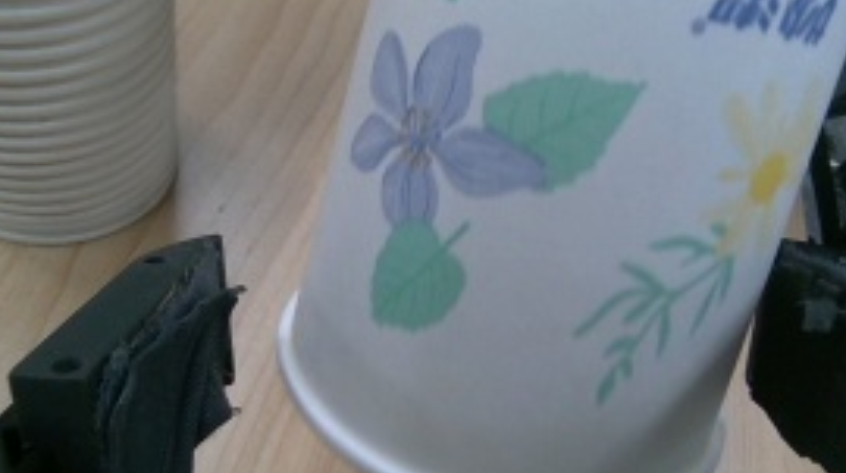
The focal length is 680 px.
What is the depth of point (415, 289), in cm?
8.2
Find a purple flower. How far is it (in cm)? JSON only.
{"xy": [412, 133], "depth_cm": 7.7}
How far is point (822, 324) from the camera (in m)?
0.087
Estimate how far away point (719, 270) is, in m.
0.078
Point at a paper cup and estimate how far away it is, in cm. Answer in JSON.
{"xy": [609, 29], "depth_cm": 6.7}
